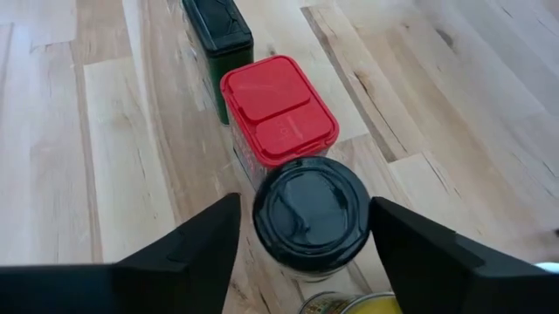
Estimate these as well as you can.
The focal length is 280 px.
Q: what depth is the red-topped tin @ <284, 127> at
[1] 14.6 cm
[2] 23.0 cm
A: [1] 14.6 cm
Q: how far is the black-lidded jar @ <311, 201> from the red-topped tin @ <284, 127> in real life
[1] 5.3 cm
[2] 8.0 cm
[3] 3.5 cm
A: [1] 5.3 cm
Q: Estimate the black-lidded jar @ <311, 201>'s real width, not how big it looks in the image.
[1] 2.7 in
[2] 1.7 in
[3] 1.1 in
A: [2] 1.7 in
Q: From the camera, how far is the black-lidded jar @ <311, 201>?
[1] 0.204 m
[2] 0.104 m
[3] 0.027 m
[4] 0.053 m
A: [2] 0.104 m
